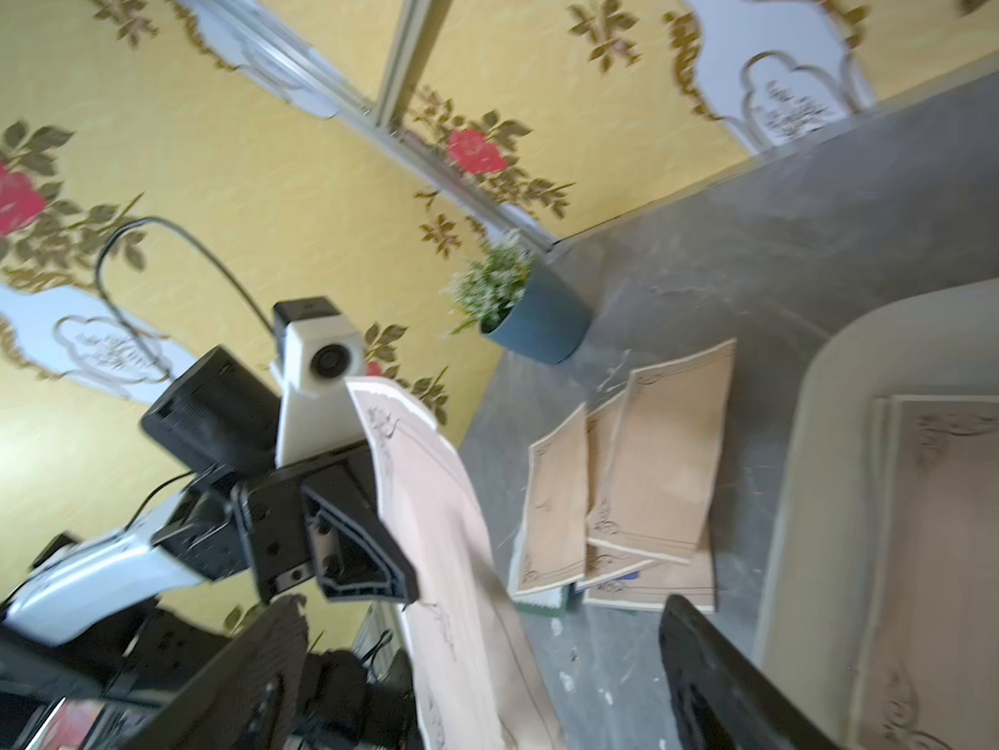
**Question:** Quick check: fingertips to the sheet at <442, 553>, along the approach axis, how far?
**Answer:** 2.0 inches.

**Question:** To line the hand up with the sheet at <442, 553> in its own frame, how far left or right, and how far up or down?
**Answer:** 0.4 inches to the left and 1.4 inches down.

